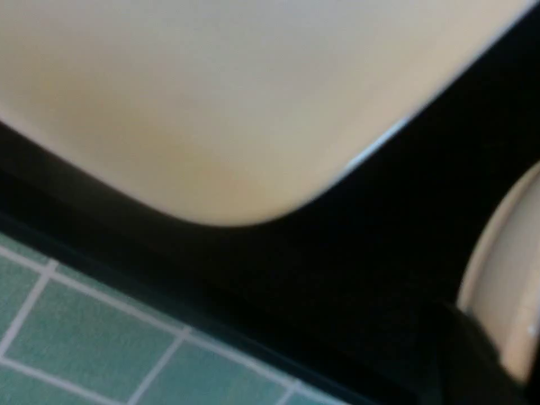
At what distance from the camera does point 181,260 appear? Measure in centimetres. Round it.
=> It's 15 centimetres away.
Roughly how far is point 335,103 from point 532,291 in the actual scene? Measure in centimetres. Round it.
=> Close to 6 centimetres.
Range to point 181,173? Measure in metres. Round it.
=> 0.12 metres or so.
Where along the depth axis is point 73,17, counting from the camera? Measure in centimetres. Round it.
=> 11 centimetres from the camera.
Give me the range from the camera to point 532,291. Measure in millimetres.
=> Around 96 millimetres.
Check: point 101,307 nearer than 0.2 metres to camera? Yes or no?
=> yes
